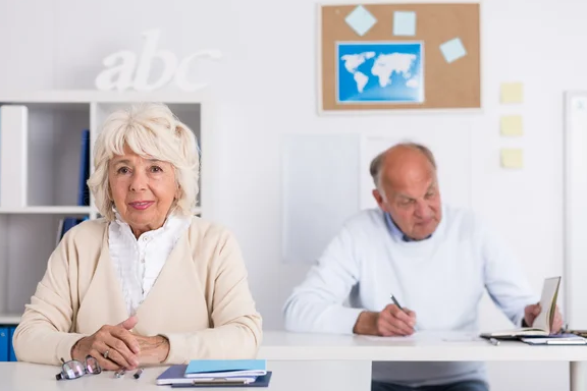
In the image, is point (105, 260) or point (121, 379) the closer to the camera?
point (121, 379)

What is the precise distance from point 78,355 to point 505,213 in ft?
7.49

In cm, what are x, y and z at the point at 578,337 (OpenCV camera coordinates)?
(82, 41, 241)

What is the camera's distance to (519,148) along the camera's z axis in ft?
11.8

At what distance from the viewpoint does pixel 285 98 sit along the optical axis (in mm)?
3658

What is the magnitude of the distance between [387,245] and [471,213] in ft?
1.06

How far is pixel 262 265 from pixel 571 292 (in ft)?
4.39

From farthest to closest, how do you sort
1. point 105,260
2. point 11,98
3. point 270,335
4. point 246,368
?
point 11,98
point 270,335
point 105,260
point 246,368

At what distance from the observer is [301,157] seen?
3641 mm

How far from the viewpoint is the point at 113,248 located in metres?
2.05

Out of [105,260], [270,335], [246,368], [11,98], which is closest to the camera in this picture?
[246,368]

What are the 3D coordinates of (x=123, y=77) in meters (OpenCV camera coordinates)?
(-0.71, -0.49, 3.49)

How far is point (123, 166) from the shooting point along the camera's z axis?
80.1 inches

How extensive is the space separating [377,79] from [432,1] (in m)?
0.41

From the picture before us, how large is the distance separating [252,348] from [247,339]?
31 mm

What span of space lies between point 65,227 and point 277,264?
92cm

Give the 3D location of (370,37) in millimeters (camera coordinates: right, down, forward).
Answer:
(336, -692, 3636)

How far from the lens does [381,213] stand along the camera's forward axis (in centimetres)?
301

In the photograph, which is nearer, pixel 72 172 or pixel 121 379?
pixel 121 379

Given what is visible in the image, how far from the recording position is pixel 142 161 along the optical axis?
6.63 ft

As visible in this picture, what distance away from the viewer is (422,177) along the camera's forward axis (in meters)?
2.90

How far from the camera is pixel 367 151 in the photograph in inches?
143

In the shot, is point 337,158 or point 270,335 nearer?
point 270,335
